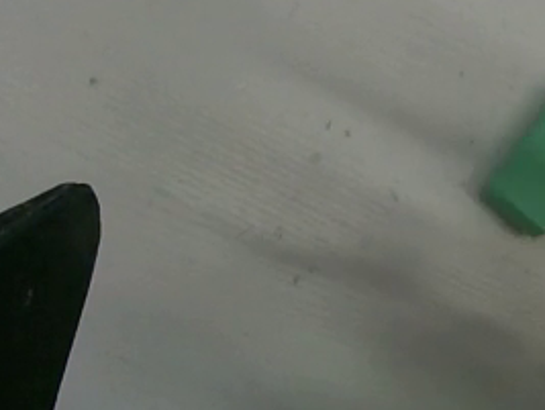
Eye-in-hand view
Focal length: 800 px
In terms of distance to the camera, between pixel <47, 205> and pixel <474, 209> the larger belongs to pixel <474, 209>.
The distance from pixel <235, 141> to pixel <223, 37> is 4 centimeters.
Along the camera's viewing axis, pixel <223, 37> is 30 centimeters out.
Seen from the camera, pixel <235, 141> lies at a depth of 30 centimeters.
Along the camera's viewing axis, pixel <186, 109> is 30 centimeters out.
The 3D distance between pixel <474, 209> and pixel <492, 194> comes to 1 centimeter.
In this image, the depth of pixel <492, 194> is roughly 31 centimeters.
The camera sees pixel <117, 306> at a depth of 29 centimeters.
